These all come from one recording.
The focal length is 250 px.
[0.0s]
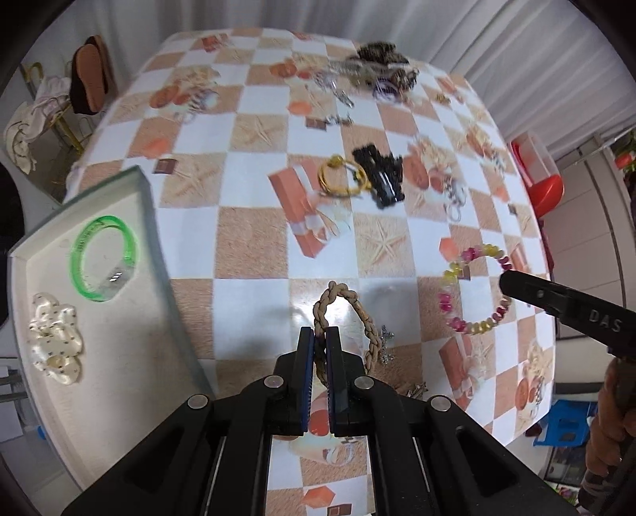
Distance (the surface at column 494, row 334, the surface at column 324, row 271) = 23.8 cm
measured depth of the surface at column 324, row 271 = 21.7 cm
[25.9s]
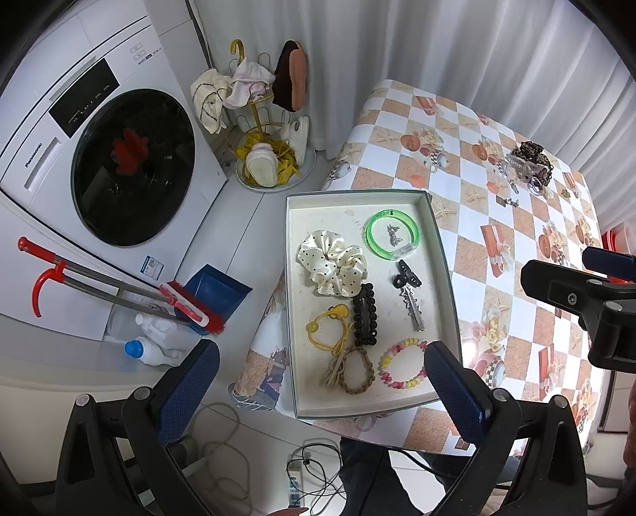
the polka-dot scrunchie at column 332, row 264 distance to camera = 29.2 cm
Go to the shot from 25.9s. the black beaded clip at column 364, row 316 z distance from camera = 29.9 cm
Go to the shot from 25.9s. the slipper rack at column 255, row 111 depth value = 79.5 cm
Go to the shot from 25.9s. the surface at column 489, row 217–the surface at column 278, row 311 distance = 39.4 cm
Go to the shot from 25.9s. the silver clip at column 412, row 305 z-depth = 30.7 cm
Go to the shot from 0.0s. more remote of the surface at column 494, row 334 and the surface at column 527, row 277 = the surface at column 494, row 334
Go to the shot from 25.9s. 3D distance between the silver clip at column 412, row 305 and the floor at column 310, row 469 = 79.2 cm
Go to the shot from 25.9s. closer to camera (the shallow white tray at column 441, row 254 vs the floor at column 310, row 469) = the shallow white tray
